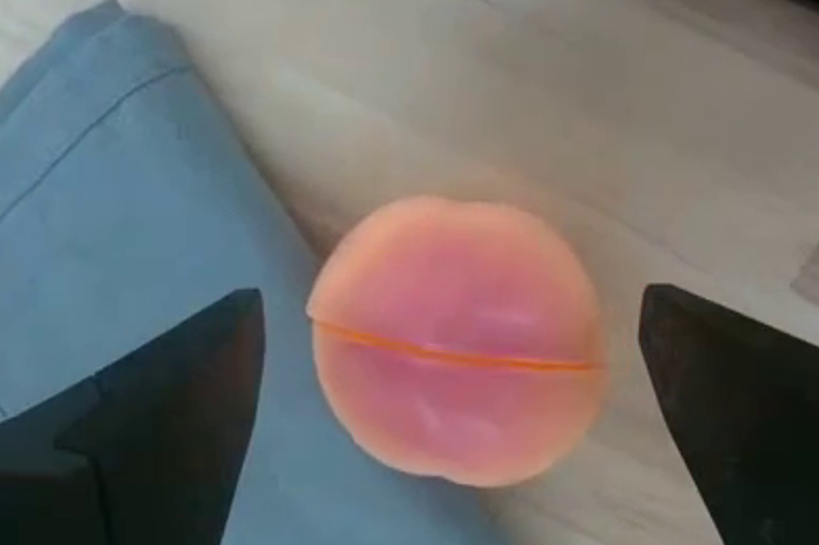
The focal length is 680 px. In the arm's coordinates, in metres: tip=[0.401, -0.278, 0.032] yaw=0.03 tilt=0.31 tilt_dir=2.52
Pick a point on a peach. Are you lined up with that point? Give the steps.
Peach: at (455, 365)
Going straight down, the gripper lands at: (459, 301)
Offset right in the picture ≈ 0.000 m
Offset up in the picture ≈ -0.009 m
Picture right, in the arm's axes = (cos(yaw), sin(yaw)) = (cos(0.03), sin(0.03)) = (1.000, 0.030)
Picture up, in the arm's axes = (-sin(yaw), cos(yaw)) = (-0.030, 1.000)
Move = offset right * picture right + offset up * picture up = 0.000 * (1.000, 0.030) + (-0.009) * (-0.030, 1.000) = (0.000, -0.009) m
Goal = tip + move = (0.401, -0.278) + (0.000, -0.009) = (0.401, -0.287) m
Distance to move = sqrt(0.000^2 + (-0.009)^2) = 0.009 m
Lined up (within 0.02 m)? 0.009 < 0.02, so yes
